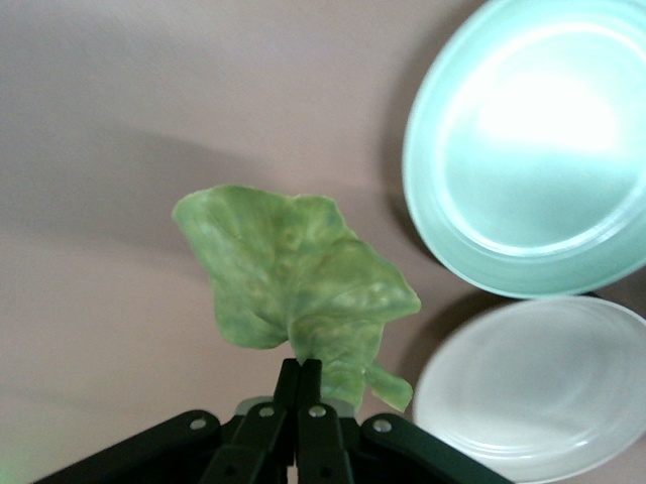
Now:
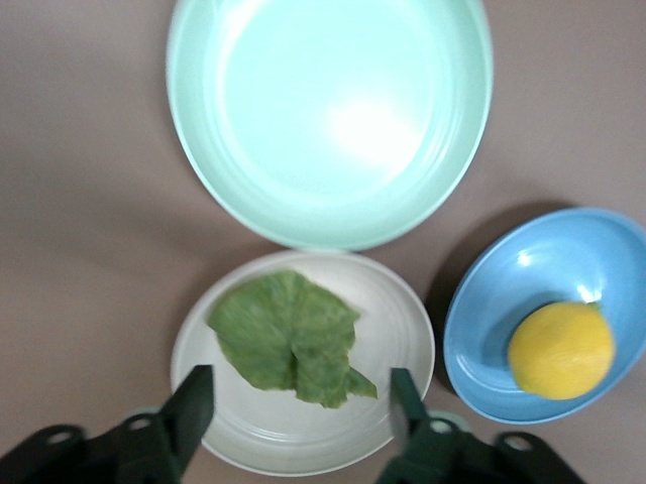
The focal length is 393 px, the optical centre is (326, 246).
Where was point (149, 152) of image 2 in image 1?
[376, 231]
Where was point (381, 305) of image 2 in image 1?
[602, 331]
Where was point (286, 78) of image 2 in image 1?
[502, 142]
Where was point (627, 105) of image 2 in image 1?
out of view
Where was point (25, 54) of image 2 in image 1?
[273, 174]
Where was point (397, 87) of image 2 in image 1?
[621, 123]
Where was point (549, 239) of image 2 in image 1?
out of view
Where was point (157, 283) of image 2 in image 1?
[387, 336]
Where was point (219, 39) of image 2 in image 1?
[441, 126]
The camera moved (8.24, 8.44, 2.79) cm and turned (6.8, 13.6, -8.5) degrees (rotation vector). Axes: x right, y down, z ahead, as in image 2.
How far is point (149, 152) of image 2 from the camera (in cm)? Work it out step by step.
In image 1: (376, 231)
Lens distortion: small
Corrected for the turn = (376, 231) rotated by (-6.8, -13.6, 8.5) degrees = (281, 278)
Parallax in x = 281 - 149 = 132 px
Pixels from centre = 281 - 326 = -45 px
Depth = (focal length * move right - pixels from centre * move ahead) / parallax = (393 * 8.24 - (-45) * 2.79) / 132 = (3238.32 - (-125.55)) / 132 = 3363.87 / 132 = 25.5 cm
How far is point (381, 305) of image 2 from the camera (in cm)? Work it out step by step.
In image 1: (602, 331)
Lens distortion: small
Corrected for the turn = (602, 331) rotated by (-6.8, -13.6, 8.5) degrees = (471, 398)
Parallax in y = 398 - 305 = 93 px
Pixels from centre = 398 - 246 = 152 px
Depth = (focal length * move down - pixels from centre * move ahead) / parallax = (393 * 8.44 - 152 * 2.79) / 93 = (3316.92 - 424.08) / 93 = 2892.84 / 93 = 31.1 cm
